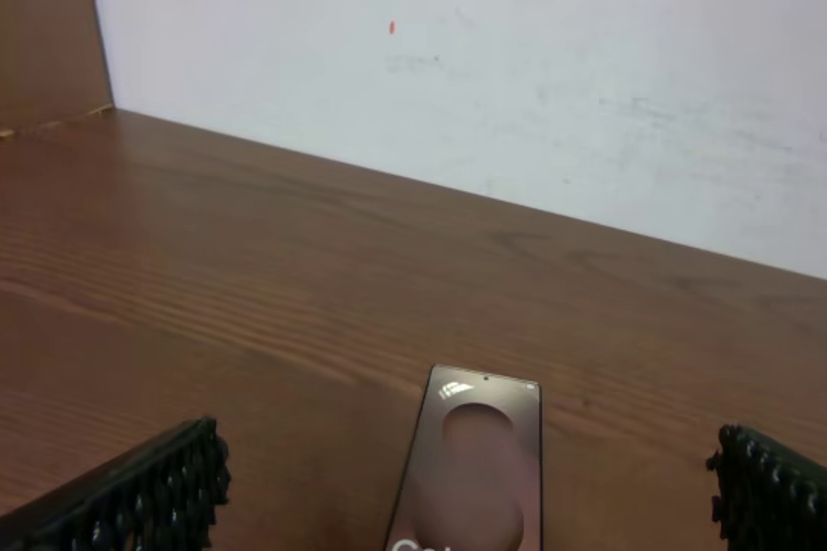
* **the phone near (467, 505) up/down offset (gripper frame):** down by 0.151 m
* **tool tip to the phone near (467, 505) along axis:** 0.110 m
